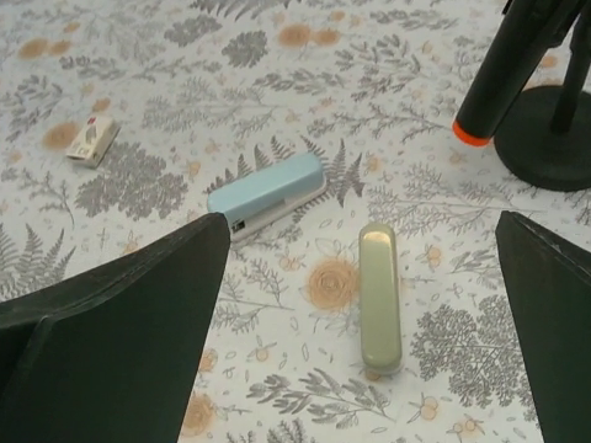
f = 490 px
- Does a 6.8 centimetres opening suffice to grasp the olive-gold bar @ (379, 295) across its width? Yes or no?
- Yes.
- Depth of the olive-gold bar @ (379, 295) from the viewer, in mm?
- 351 millimetres.
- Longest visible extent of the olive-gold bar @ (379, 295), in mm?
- 109 millimetres.
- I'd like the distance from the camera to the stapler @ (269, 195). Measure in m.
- 0.411 metres.
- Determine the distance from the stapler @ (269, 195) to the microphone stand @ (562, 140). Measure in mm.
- 263 millimetres.
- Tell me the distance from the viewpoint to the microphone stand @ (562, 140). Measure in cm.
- 43.2 centimetres.
